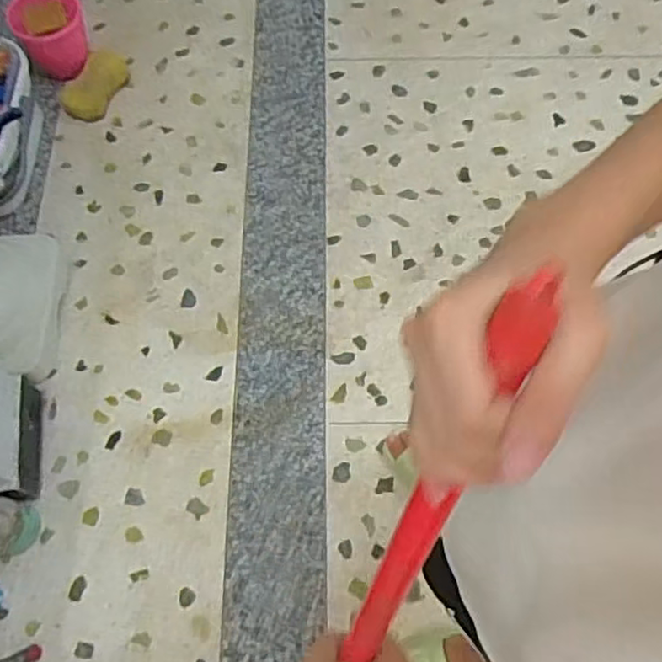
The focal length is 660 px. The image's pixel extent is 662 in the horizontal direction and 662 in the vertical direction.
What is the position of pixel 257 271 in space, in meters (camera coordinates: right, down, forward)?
(-0.171, -0.138, 1.540)

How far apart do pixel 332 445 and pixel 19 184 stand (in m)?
0.978

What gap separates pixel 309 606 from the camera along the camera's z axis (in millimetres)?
1253

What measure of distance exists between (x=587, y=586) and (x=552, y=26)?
6.335ft

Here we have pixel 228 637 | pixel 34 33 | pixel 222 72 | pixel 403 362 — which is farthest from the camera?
pixel 222 72

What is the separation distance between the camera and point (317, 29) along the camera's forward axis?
187.1cm

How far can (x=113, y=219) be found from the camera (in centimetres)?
158.9

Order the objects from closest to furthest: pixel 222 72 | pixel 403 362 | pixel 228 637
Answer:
1. pixel 228 637
2. pixel 403 362
3. pixel 222 72

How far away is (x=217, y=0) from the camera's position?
1908 mm

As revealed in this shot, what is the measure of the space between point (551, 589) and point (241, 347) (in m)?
1.144

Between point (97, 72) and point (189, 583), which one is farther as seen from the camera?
point (97, 72)

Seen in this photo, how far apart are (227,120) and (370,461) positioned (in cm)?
95.1

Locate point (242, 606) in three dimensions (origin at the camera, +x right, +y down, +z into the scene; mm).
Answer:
(-168, 526, 1264)

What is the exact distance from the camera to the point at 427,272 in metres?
1.542

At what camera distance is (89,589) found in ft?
4.201

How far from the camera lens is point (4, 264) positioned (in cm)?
143.6

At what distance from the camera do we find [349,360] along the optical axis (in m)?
1.447

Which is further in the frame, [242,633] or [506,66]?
[506,66]

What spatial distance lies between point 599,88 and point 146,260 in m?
1.278

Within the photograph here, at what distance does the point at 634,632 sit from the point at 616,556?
36mm

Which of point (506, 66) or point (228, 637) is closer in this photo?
point (228, 637)

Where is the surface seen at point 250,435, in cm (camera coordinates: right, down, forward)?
(-16.8, 21.8, 138.8)

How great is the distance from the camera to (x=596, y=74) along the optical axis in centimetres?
183.0
